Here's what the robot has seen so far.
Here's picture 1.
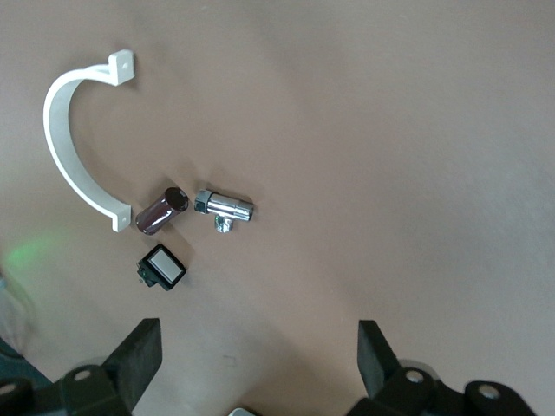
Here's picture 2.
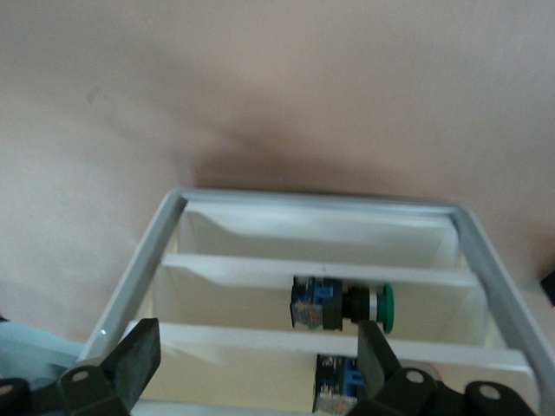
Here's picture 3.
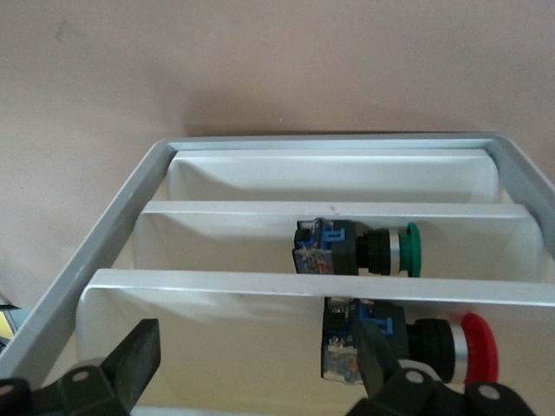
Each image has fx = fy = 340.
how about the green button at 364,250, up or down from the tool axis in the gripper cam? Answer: Up.
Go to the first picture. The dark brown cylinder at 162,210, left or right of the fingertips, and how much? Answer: Left: 113 mm.
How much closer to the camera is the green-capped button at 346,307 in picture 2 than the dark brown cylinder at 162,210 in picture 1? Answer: 95 mm.
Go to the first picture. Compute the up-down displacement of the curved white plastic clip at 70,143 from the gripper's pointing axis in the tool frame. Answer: Up: 120 mm.
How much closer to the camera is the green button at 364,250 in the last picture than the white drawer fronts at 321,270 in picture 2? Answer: 53 mm.
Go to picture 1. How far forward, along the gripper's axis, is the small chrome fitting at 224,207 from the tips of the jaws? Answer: About 177 mm.
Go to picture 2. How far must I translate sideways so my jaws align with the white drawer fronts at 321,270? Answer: Right: 42 mm.
